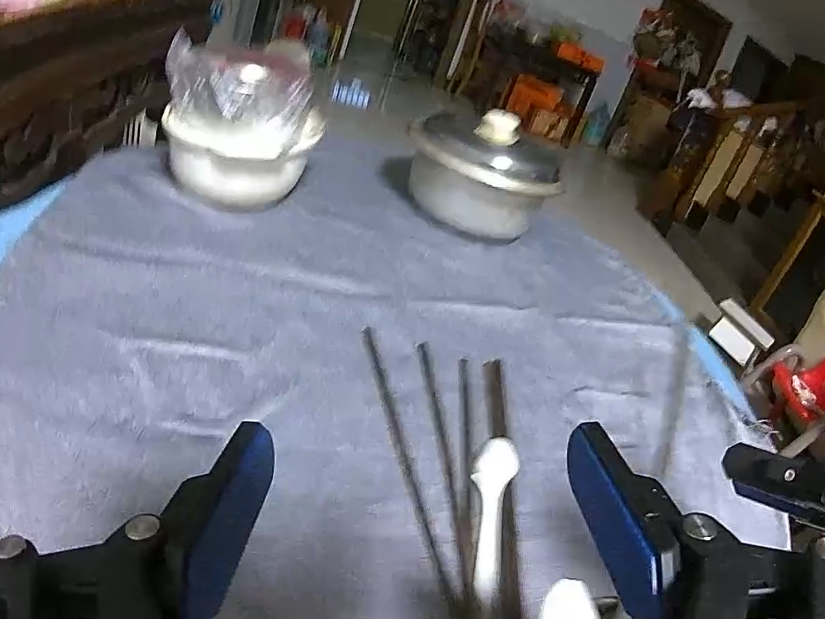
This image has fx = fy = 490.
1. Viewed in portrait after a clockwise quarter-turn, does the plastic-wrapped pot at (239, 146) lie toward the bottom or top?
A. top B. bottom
A. top
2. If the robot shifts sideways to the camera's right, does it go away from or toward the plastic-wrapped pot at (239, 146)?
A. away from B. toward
A. away from
